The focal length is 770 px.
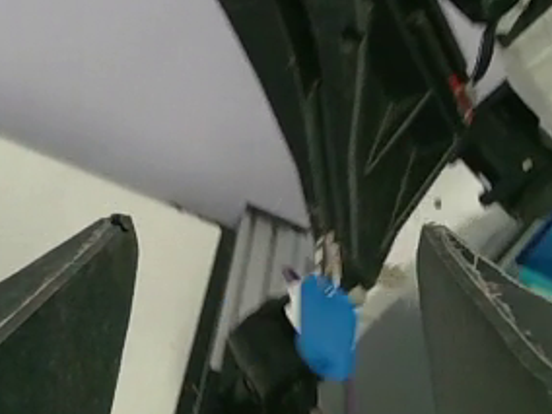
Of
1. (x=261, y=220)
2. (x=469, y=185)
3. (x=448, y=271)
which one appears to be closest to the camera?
(x=448, y=271)

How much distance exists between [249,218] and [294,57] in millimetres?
709

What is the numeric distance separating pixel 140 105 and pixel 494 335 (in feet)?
2.733

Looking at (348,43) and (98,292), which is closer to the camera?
(98,292)

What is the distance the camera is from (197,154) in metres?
0.923

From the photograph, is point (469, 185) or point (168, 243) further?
point (168, 243)

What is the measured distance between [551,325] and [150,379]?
67.6 centimetres

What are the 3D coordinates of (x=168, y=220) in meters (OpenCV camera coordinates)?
(-0.125, 0.015, 0.899)

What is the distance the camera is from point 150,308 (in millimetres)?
796

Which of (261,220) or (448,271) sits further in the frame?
(261,220)

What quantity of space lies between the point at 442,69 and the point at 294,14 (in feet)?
0.195

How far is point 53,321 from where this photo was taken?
10.4cm

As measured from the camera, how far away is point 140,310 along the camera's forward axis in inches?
31.02

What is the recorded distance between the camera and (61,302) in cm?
10.8

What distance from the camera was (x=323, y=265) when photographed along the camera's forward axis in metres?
0.249

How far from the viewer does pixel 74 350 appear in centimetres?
11.5

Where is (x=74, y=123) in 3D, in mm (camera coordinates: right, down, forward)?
(-240, -101, 915)

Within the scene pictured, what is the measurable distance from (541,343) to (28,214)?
78.2cm

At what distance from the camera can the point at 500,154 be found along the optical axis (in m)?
0.584

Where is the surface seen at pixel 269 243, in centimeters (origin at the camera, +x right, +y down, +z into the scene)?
(-0.8, 4.4, 94.3)

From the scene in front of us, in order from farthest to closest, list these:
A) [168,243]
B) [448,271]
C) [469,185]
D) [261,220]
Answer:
[261,220]
[168,243]
[469,185]
[448,271]

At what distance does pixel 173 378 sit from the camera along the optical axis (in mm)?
748

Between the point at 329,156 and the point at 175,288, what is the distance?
60.3 centimetres
